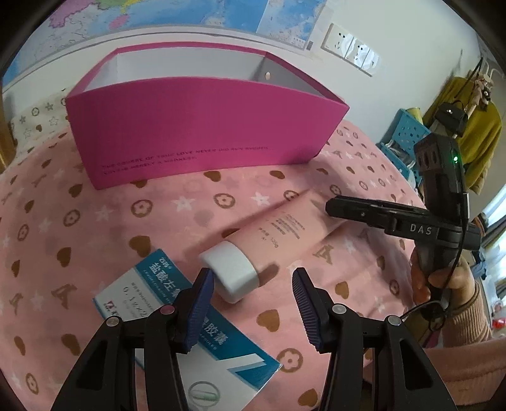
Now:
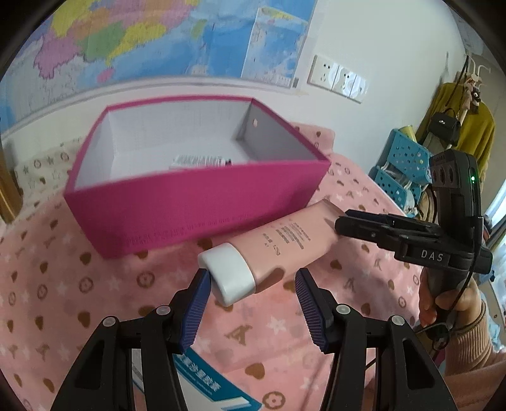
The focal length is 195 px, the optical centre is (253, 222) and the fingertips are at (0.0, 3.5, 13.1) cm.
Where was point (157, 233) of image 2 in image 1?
[159, 156]
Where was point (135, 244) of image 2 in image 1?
[133, 171]
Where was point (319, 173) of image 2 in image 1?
[335, 118]
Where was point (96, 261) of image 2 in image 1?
[87, 192]
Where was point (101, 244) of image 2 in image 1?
[95, 170]
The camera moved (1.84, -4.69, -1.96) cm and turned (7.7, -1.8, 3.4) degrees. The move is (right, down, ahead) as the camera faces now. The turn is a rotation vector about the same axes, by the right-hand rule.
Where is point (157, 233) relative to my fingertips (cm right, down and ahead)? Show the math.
Same point in image 1: (159, 156)
Lens distortion: too large to triangulate
Depth by eye ~ 18.6 cm
Right of the camera ~ -10.1 cm
Down from the camera ~ 1.2 cm
From the fingertips = (right, down, depth) - fingertips = (-10.1, 1.2, 18.6) - (0.0, 3.5, 13.1) = (-10.1, -2.3, 5.5) cm
Between the fingers? no
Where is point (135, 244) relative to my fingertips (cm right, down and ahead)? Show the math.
Same point in image 1: (133, 171)
Lens distortion: too large to triangulate
Depth by eye ~ 18.4 cm
Right of the camera ~ -12.9 cm
Down from the camera ~ 2.5 cm
From the fingertips = (right, down, depth) - fingertips = (-12.9, 2.5, 18.4) - (0.0, 3.5, 13.1) = (-12.9, -1.0, 5.3) cm
Between the fingers? no
